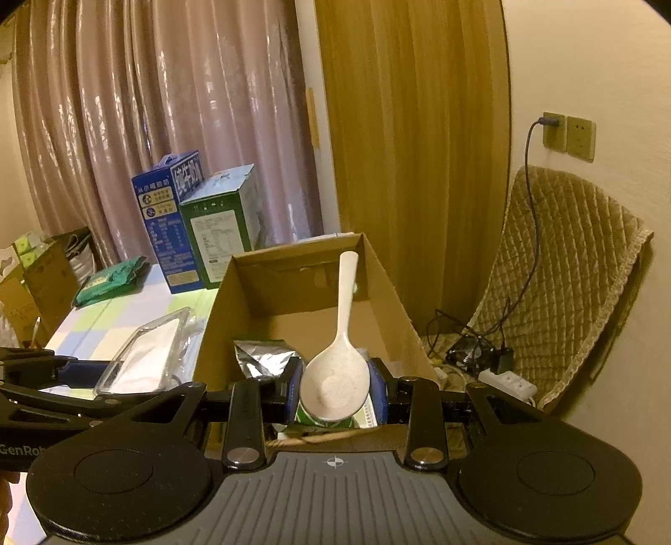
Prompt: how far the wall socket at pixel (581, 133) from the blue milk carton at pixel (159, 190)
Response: about 86.8 cm

